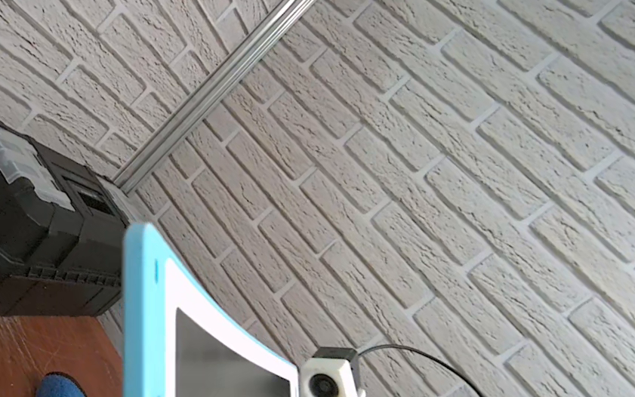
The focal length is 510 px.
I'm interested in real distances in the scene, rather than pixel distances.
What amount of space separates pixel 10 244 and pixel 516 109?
0.697 metres

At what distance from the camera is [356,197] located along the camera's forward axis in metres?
0.853

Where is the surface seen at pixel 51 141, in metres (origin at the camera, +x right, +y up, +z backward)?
(-0.405, 0.090, -0.728)

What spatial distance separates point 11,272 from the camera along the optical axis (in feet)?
1.662

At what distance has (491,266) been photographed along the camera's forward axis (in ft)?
2.622

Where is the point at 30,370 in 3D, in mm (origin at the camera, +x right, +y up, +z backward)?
(-358, -203, -562)

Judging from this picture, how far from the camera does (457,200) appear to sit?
2.718 feet

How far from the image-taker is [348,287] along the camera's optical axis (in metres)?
0.823

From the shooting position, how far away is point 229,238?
86.8 centimetres

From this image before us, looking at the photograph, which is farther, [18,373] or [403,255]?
[403,255]

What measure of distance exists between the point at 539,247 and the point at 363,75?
340 mm

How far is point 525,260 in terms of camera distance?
796 millimetres

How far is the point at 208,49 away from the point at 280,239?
317 mm

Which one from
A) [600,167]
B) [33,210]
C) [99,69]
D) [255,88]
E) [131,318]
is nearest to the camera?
[131,318]

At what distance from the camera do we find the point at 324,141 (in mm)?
882

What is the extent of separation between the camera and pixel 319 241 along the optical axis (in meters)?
0.845

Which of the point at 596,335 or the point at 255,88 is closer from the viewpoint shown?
the point at 596,335

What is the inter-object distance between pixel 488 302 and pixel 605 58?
1.076 ft

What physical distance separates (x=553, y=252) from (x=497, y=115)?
191 millimetres

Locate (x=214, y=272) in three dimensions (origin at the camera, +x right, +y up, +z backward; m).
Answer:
(-0.174, -0.117, -0.858)

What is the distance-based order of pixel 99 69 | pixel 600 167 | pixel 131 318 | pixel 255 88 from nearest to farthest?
1. pixel 131 318
2. pixel 99 69
3. pixel 600 167
4. pixel 255 88

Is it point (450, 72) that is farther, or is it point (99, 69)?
point (450, 72)

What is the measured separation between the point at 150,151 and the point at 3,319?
41.0 centimetres
